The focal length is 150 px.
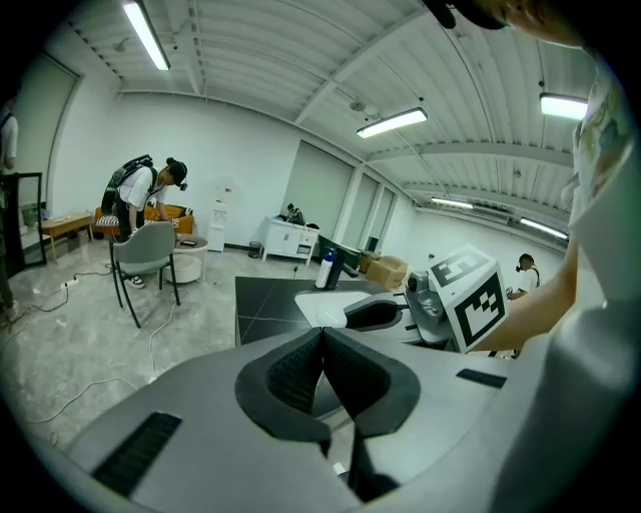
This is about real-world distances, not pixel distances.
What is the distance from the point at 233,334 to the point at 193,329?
341 mm

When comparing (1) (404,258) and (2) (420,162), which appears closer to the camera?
(2) (420,162)

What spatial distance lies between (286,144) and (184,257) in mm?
2832

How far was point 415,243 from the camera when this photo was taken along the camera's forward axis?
5.134 meters

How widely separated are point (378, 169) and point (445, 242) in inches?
131.33

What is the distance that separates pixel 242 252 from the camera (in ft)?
9.437

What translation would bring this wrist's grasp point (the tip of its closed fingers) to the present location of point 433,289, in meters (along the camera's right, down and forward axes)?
(0.116, -0.016, 0.033)

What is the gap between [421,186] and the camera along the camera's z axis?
12.299 ft

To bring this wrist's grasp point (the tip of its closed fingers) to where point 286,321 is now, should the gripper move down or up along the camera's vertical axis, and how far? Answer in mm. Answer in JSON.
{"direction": "down", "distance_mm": 122}

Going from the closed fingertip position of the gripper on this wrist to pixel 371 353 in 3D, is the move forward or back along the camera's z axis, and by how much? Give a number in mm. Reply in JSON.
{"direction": "back", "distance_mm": 41}

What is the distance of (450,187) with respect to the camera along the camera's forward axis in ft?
10.162

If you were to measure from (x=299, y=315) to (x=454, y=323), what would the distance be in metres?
0.394

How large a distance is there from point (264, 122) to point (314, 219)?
2445 mm

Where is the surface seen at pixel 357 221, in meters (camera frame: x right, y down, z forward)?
(1.080, -1.004, 4.360)

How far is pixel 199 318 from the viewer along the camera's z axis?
1081 mm

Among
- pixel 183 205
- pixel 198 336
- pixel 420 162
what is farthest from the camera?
pixel 420 162

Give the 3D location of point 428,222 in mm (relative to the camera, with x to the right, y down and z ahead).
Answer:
(3898, -1191, 4760)

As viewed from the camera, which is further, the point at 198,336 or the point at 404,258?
the point at 404,258

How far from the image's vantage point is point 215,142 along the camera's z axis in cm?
211.4

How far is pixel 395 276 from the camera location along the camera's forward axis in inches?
130.72

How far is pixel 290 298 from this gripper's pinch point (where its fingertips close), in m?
0.419

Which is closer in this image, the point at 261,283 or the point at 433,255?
the point at 261,283

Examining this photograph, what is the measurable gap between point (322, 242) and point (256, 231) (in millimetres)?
1498

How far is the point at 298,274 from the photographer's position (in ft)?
8.978

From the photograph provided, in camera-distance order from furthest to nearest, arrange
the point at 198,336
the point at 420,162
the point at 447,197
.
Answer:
1. the point at 447,197
2. the point at 420,162
3. the point at 198,336

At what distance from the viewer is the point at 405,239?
533.5cm

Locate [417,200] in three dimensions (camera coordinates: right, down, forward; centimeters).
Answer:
(347.5, -197.9, 474.6)
